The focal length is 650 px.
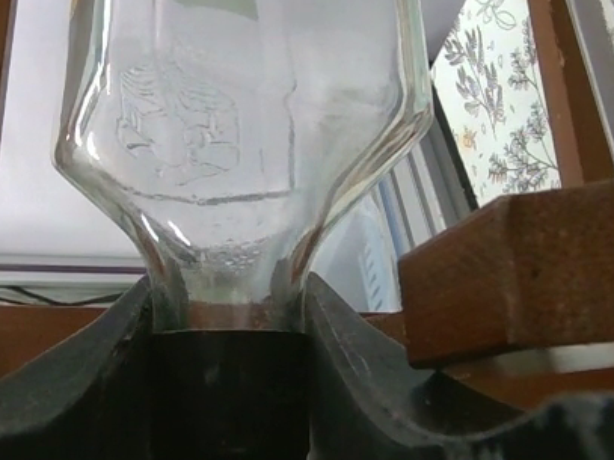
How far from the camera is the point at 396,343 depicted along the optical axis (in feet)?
0.331

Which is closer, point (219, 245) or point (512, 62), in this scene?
point (219, 245)

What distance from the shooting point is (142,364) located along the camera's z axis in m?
0.103

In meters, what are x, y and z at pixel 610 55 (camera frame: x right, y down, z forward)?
(0.105, -0.061, 0.236)

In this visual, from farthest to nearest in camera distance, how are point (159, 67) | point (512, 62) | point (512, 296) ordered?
1. point (512, 62)
2. point (159, 67)
3. point (512, 296)

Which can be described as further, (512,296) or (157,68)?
(157,68)

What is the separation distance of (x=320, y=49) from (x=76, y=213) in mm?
541

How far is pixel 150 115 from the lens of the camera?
10.3 cm

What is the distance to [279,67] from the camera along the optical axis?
10.6 cm

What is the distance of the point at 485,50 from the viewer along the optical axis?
365 mm

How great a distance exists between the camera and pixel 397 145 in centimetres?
11.6

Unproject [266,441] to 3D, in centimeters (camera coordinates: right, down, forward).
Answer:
(-0.7, 3.4, 10.6)

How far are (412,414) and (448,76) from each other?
0.360 m

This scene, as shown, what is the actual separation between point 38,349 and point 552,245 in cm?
13.7

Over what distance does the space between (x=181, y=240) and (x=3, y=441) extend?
0.070m

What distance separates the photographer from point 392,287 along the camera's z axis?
47.8cm

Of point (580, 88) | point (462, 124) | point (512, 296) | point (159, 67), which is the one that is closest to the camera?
point (512, 296)

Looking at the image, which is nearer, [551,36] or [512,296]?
[512,296]

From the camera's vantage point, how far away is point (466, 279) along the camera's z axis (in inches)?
3.08

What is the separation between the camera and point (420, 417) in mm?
70

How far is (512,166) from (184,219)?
26.2cm

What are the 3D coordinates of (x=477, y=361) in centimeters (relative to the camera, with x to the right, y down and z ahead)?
(2.0, 1.5, 7.9)

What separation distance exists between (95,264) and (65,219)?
0.075 m
